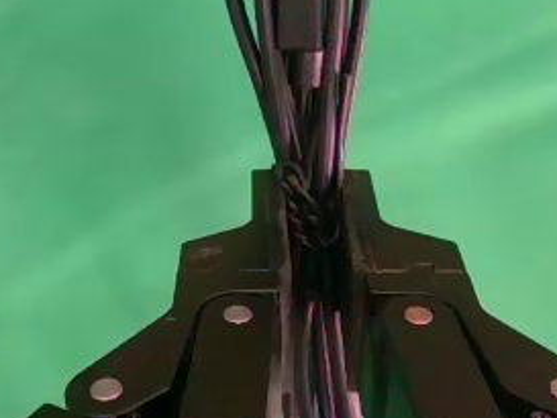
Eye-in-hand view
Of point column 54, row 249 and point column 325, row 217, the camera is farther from point column 54, row 249.
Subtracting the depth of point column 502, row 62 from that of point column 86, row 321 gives -6.3 centimeters.
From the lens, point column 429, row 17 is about 33.2 centimeters away.
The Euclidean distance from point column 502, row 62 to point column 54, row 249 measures 18.6 centimeters.
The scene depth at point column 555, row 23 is 35.6 centimeters.
